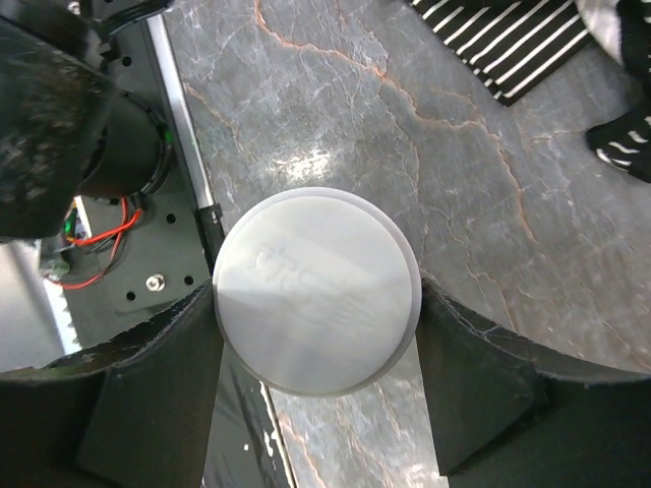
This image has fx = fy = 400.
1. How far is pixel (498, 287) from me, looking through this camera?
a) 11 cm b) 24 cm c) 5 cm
b
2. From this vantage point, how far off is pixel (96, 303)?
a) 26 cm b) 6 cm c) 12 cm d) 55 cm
a
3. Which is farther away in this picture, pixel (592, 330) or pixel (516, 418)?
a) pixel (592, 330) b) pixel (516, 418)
a
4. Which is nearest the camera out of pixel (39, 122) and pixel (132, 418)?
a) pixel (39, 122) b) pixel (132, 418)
b
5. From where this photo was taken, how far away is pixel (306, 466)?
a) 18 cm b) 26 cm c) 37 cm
b
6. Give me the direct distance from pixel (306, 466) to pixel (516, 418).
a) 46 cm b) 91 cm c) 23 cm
c
